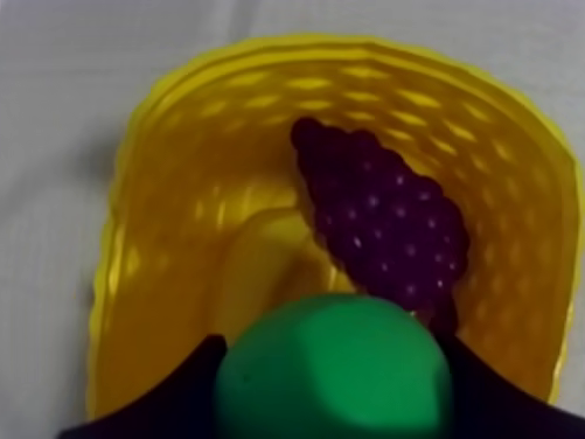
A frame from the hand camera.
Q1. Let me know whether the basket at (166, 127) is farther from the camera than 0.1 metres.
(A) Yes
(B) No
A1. (A) Yes

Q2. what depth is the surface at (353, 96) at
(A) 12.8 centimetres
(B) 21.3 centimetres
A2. (B) 21.3 centimetres

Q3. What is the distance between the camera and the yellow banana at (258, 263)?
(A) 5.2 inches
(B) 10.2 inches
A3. (B) 10.2 inches

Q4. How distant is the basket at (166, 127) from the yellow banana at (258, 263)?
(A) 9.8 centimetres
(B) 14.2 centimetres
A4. (A) 9.8 centimetres

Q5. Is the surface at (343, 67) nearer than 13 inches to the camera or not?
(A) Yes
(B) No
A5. (A) Yes

